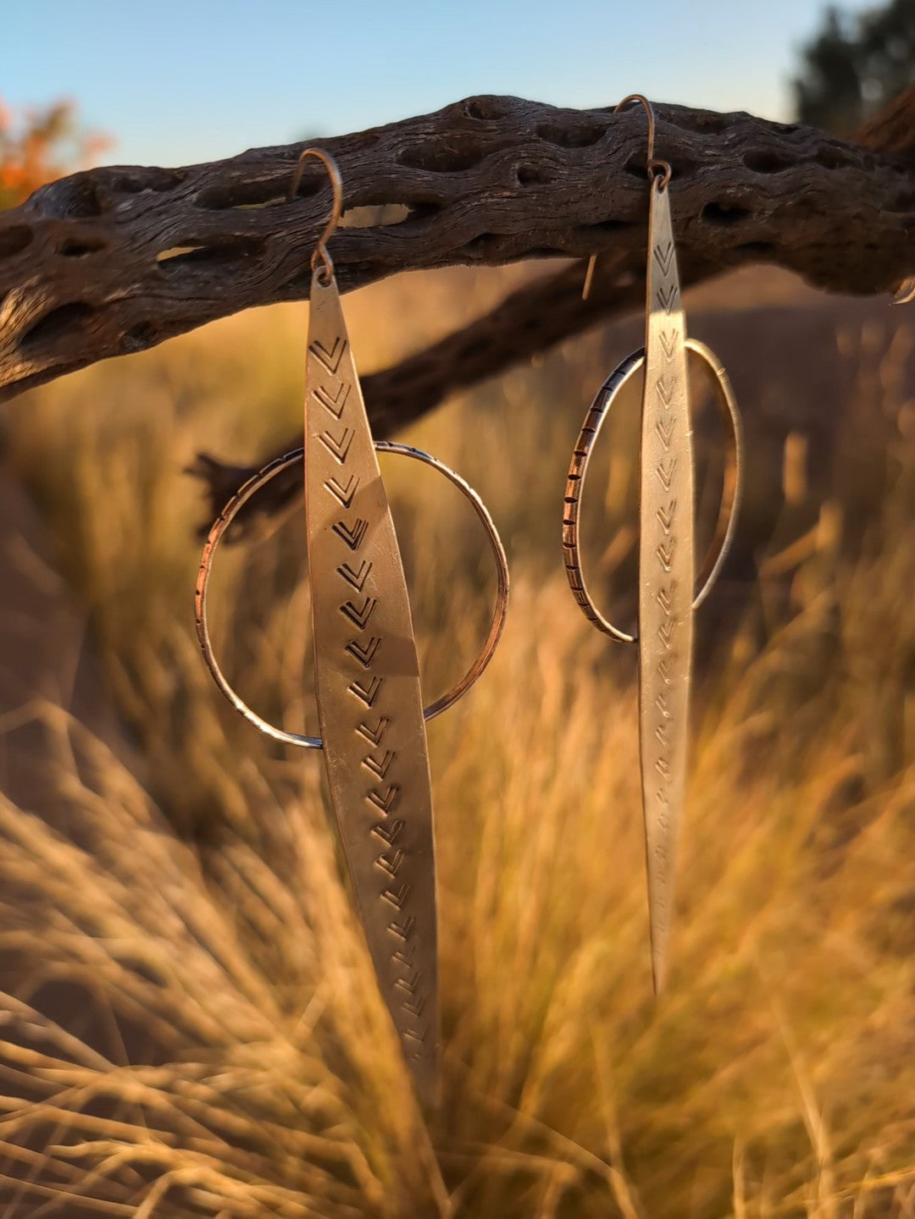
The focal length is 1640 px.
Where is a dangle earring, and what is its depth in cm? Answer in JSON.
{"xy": [363, 661], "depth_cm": 17.5}
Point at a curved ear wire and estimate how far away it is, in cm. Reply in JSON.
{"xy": [648, 168], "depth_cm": 19.0}
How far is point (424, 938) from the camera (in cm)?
19.0
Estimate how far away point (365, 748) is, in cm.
17.8
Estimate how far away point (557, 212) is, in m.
0.191
